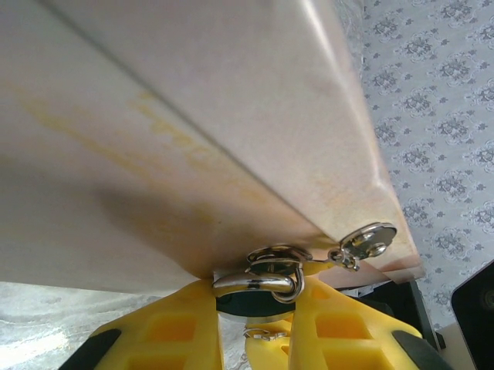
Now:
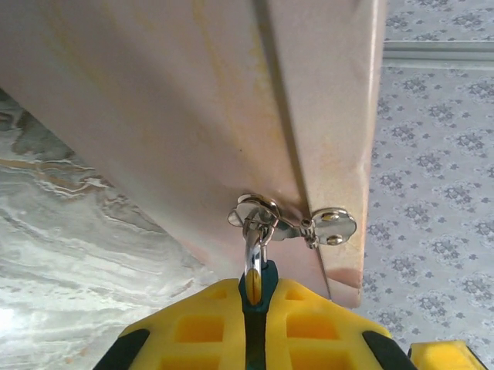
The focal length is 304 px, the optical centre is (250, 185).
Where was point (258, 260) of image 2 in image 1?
moved
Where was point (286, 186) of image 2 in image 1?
moved
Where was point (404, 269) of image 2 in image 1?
[451, 188]
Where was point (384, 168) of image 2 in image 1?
[406, 91]
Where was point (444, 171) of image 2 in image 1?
[474, 73]
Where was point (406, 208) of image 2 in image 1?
[439, 125]
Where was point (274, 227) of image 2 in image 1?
moved
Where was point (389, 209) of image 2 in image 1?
[421, 132]
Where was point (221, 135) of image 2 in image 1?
moved
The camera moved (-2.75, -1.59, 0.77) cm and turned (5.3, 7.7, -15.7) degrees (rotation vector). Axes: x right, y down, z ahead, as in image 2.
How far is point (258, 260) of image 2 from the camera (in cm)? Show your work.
Match in image 1: it moved, so can't triangulate
Estimated depth ≈ 8.1 cm
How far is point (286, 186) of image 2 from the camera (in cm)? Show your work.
Match in image 1: it moved, so can't triangulate
Estimated depth ≈ 7.5 cm
